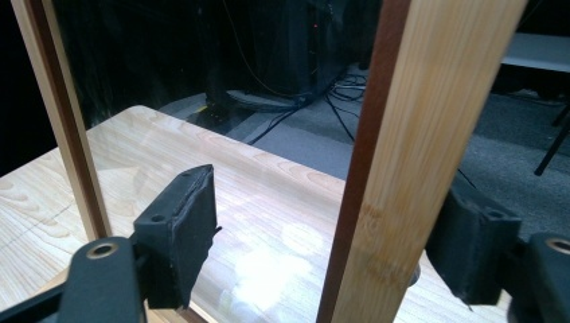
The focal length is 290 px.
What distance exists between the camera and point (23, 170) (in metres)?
0.454

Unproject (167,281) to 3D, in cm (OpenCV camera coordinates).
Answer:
(-2.9, 3.0, 7.2)

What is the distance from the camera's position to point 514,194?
1.135 meters

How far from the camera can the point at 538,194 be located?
44.27 inches

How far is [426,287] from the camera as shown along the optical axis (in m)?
0.274

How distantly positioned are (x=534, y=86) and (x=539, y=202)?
85.3 centimetres

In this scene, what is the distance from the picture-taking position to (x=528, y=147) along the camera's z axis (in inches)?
51.98

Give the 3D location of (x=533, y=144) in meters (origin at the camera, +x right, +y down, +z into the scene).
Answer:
(1.142, -0.077, 1.333)

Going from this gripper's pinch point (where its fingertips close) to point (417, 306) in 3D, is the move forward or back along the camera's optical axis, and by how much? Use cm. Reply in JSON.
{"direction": "forward", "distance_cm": 15.0}

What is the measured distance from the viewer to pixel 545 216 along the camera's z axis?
105.3 centimetres

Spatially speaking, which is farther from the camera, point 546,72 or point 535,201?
point 546,72

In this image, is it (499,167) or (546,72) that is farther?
(546,72)

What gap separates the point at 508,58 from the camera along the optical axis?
1.392 meters

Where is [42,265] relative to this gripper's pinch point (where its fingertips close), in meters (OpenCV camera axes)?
(-0.278, 0.110, 0.210)

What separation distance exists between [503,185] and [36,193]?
1.454 metres

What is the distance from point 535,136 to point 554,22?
509 mm

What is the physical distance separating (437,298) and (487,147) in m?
1.356

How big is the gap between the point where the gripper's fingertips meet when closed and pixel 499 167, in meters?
1.454

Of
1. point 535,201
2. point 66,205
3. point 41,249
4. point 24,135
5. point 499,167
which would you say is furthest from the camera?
point 499,167

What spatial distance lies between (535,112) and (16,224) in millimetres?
2036

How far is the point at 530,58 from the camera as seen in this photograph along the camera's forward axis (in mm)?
1352

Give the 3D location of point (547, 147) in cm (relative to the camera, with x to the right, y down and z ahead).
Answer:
(118.8, -6.3, 130.9)

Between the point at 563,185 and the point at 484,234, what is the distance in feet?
4.952

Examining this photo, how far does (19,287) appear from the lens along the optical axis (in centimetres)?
30.5

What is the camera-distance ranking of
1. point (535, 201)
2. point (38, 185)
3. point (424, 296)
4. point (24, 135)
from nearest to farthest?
point (424, 296)
point (38, 185)
point (24, 135)
point (535, 201)

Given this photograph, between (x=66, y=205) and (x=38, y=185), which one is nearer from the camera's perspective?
(x=66, y=205)

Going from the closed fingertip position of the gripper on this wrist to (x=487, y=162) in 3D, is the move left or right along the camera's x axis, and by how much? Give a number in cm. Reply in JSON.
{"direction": "right", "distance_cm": 88.4}
